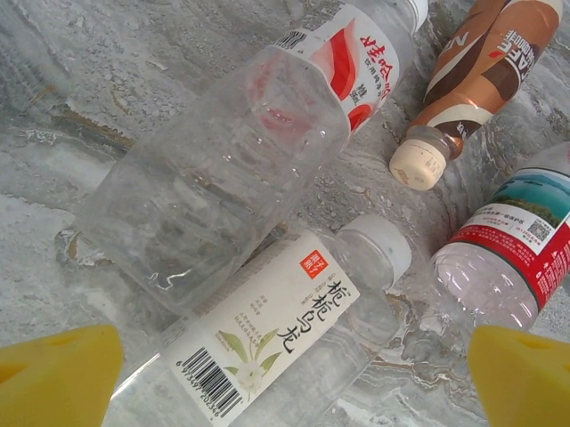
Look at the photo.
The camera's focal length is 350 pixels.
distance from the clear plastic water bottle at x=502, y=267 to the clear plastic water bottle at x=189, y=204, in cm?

16.9

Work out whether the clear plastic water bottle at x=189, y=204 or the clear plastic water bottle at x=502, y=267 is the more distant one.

clear plastic water bottle at x=502, y=267

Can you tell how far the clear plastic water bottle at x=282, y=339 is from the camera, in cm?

14.2

